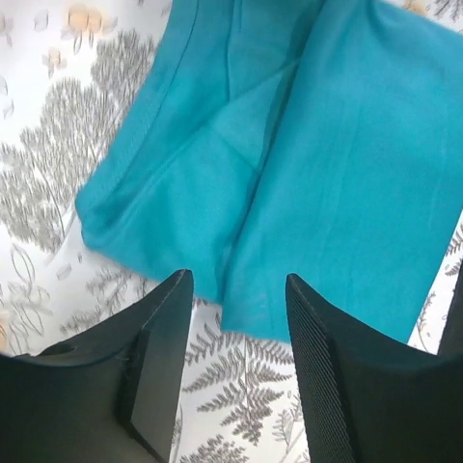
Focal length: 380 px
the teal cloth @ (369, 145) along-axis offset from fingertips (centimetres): 11.0
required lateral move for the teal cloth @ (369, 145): right
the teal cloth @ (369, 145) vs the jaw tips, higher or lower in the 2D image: higher
